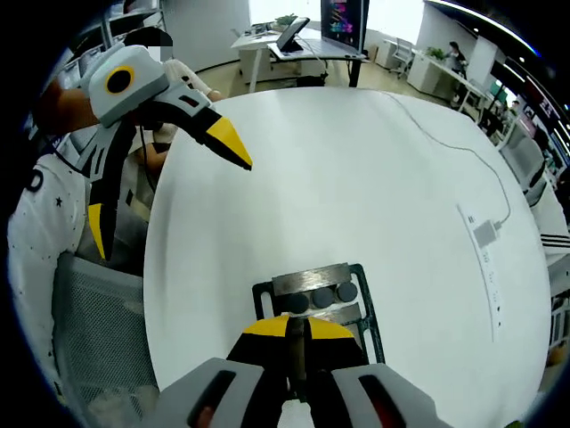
In terms of depth, which comes first from the camera: the spot at (392, 328) or the spot at (432, 218)? Answer in JSON.
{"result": "spot at (392, 328)"}
Camera distance of the spot at (394, 114), in cm? Answer in JSON.
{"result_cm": 38.1}
How far away does the spot at (242, 188) sit from the point where this was shot, in cm? Answer in JSON.
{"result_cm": 27.8}
Which of the spot at (280, 75) and the spot at (238, 121) is at the front, depth-wise? Answer in JSON.
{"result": "spot at (238, 121)"}
What's the distance from my viewpoint to the spot at (247, 176), in cm? Answer in JSON.
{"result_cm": 28.9}
how far the spot at (432, 218) from the spot at (242, 188)
(in cm) Answer in JSON.
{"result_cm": 31.1}
What's the length of the vector from the spot at (280, 75) to the spot at (238, 121), in cm? Answer in JSON.
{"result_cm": 257.5}
